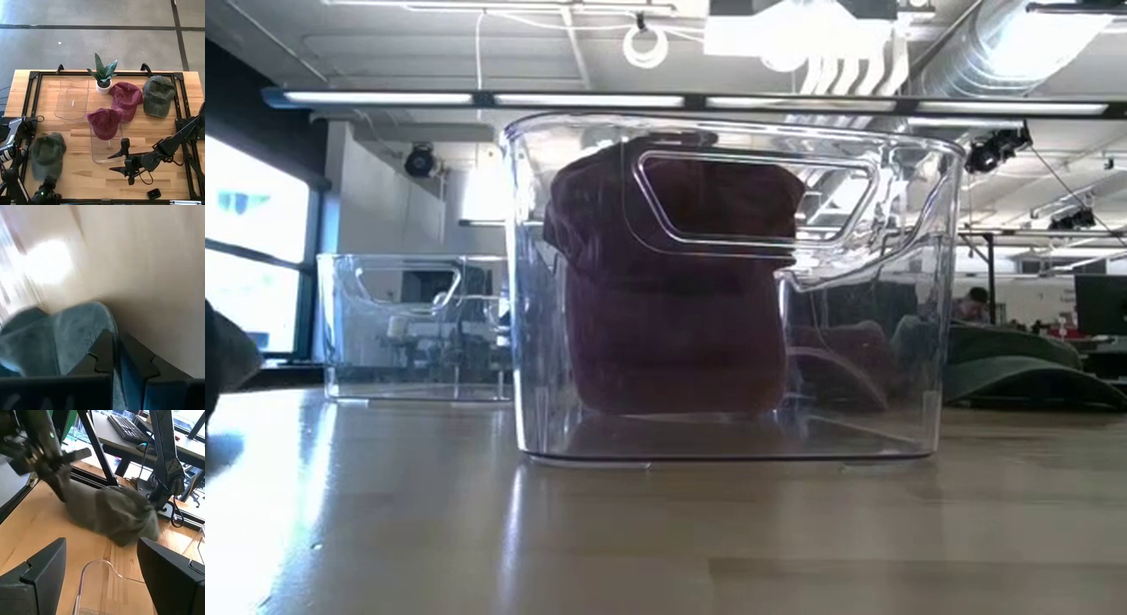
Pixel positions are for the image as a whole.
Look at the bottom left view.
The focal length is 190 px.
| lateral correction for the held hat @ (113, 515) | right |
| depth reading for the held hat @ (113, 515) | 399 millimeters |
